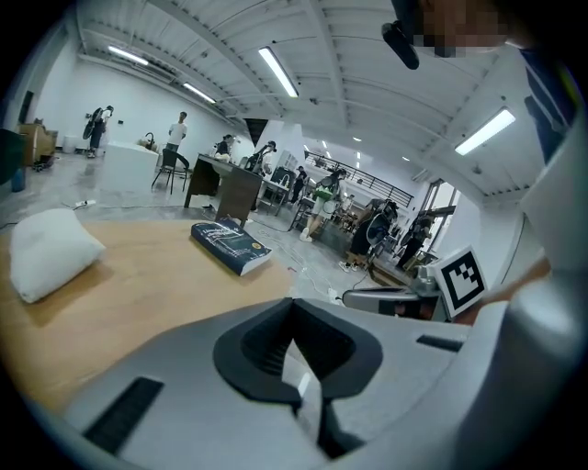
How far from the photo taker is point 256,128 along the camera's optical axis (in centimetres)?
421.0

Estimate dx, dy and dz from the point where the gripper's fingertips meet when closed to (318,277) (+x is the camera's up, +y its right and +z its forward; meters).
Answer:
(-0.490, 0.311, 1.430)

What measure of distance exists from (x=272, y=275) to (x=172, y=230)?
1.245ft

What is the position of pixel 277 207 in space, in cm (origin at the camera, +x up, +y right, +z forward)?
(64.5, -34.5, 371.2)

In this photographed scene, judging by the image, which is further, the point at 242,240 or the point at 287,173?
the point at 287,173

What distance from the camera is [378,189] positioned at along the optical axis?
480.0 centimetres

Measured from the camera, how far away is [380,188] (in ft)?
15.658

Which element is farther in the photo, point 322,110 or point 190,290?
point 322,110

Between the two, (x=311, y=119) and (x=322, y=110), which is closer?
(x=322, y=110)

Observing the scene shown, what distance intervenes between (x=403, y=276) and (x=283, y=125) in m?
4.907

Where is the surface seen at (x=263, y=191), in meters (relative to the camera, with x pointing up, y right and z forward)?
(1.094, -0.760, 3.731)

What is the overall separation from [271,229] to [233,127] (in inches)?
179.27

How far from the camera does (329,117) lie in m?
2.834

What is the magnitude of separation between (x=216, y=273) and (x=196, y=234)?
176 millimetres

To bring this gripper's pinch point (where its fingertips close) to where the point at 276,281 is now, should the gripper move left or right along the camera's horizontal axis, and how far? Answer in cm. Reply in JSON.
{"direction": "left", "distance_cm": 5.4}

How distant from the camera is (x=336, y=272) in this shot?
1904mm

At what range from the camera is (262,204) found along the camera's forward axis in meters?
3.770

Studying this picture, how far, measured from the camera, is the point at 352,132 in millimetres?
2707

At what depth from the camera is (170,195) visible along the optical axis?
68.85 inches

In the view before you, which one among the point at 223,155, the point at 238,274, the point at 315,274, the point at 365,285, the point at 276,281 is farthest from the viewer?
the point at 365,285

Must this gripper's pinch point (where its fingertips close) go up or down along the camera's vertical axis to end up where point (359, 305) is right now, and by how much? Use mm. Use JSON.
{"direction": "down", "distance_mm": 50}

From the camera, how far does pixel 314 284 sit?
1377mm

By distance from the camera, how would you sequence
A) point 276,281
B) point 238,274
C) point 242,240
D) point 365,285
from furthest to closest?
1. point 365,285
2. point 242,240
3. point 276,281
4. point 238,274

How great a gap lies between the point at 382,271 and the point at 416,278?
2.891 metres

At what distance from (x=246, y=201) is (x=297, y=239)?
1.295m

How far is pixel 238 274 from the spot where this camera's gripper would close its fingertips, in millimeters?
311

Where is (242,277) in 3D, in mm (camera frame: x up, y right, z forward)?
(-133, -137, 369)
